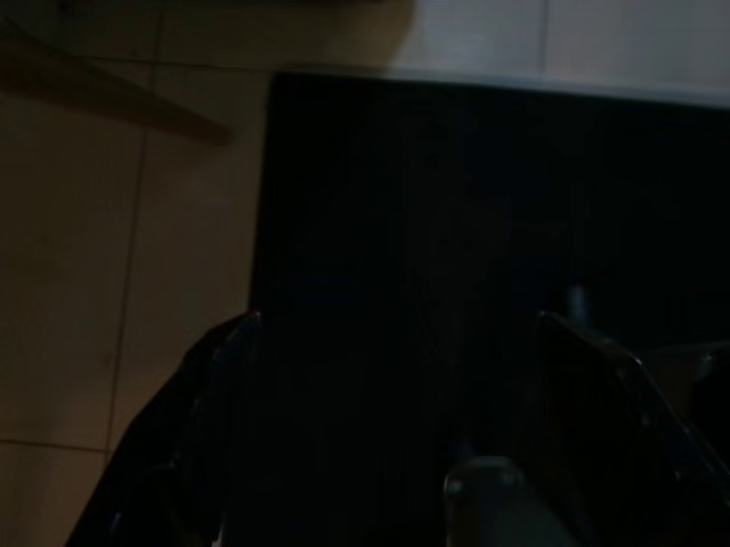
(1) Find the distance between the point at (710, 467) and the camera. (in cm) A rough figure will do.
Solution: Depth: 7 centimeters.
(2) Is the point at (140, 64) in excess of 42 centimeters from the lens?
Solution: yes
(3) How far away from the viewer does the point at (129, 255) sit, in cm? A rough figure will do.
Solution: About 59 centimeters from the camera.
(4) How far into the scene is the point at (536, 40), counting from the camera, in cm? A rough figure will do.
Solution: 53 centimeters.
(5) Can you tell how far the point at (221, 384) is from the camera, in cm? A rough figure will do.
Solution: Its depth is about 8 centimeters.
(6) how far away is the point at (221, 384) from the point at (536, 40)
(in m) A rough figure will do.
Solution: My estimate is 0.57 meters.
